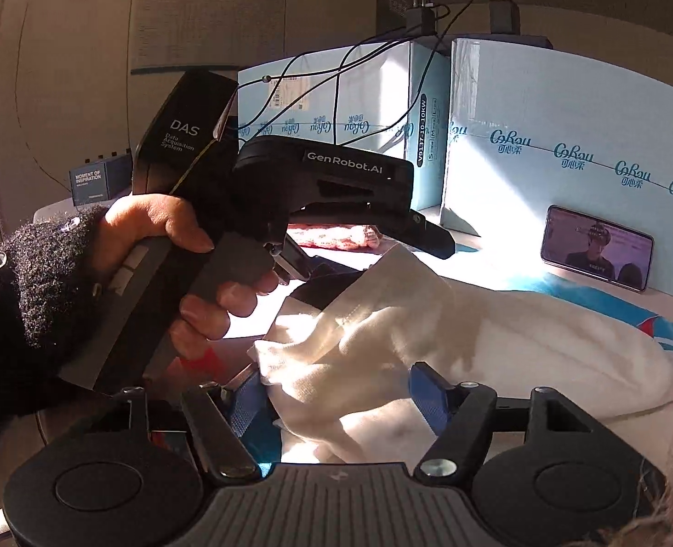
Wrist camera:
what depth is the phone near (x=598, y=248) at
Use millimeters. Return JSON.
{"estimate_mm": 336}
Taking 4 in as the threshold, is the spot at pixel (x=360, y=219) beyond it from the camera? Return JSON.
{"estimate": true}
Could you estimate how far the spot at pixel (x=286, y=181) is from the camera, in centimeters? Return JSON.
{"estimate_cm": 14.9}
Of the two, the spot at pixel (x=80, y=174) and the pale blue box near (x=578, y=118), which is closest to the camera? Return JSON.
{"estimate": "pale blue box near (x=578, y=118)"}
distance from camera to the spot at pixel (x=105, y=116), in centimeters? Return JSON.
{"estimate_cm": 142.6}
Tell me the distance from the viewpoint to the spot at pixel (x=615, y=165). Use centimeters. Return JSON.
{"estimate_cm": 30.5}
